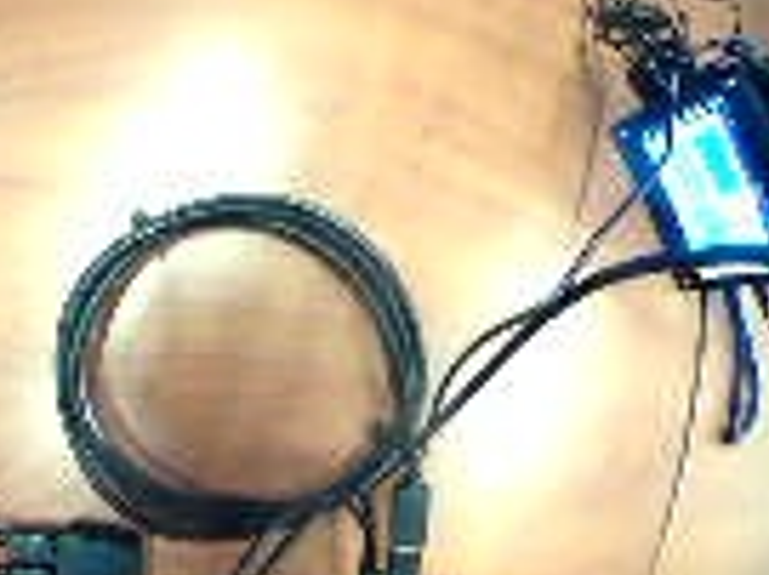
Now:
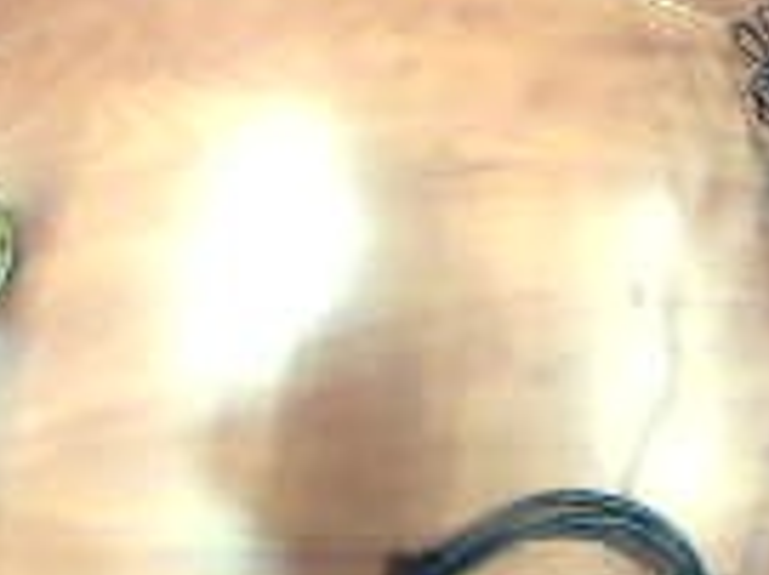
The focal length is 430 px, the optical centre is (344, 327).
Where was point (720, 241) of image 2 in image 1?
[511, 93]
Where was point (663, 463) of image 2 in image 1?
[399, 224]
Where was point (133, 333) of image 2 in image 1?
[18, 27]
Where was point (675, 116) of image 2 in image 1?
out of view
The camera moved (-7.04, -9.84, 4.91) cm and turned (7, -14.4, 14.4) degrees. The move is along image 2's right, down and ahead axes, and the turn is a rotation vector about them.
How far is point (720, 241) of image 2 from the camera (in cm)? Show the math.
In image 1: (511, 93)
Lens distortion: too large to triangulate
Depth ≈ 17.2 cm
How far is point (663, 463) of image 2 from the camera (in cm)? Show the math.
In image 1: (399, 224)
Lens distortion: too large to triangulate
Depth ≈ 15.5 cm
